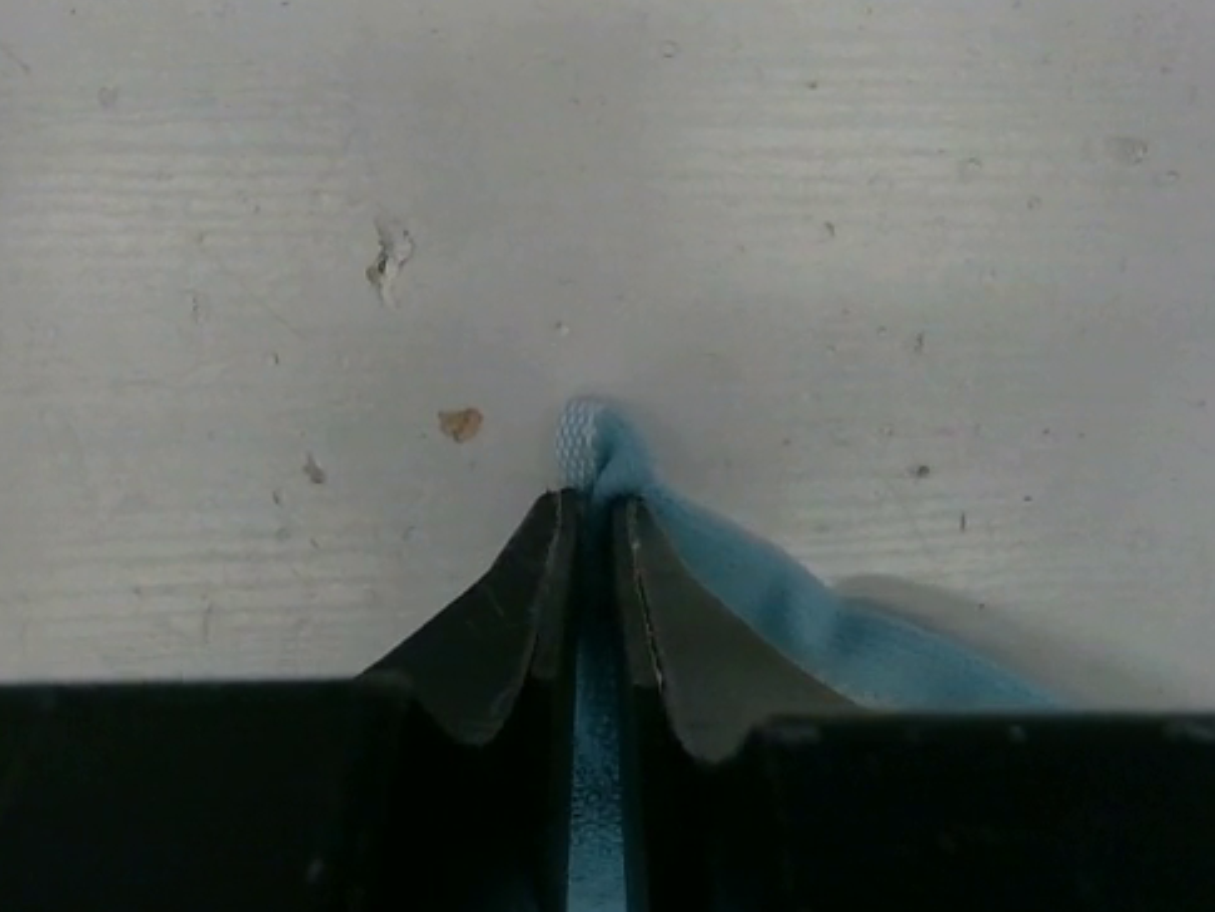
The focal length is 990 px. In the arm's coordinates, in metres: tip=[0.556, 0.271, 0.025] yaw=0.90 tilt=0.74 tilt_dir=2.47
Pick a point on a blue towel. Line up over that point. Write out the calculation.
Blue towel: at (865, 652)
Going straight down, the gripper lands at: (594, 509)
Offset right in the image ≈ 0.043 m
Offset up in the image ≈ -0.023 m
Image right, in the arm's axes = (cos(yaw), sin(yaw)) = (cos(0.90), sin(0.90)) = (0.622, 0.783)
Image up, in the arm's axes = (-sin(yaw), cos(yaw)) = (-0.783, 0.622)
Move = offset right × image right + offset up × image up = 0.043 × (0.622, 0.783) + (-0.023) × (-0.783, 0.622) = (0.045, 0.019) m
New position = tip + move = (0.556, 0.271) + (0.045, 0.019) = (0.601, 0.290) m
Length of the move = √(0.045² + 0.019²) = 0.049 m
Lined up before moving (within 0.02 m)? 0.049 ≥ 0.02, so no
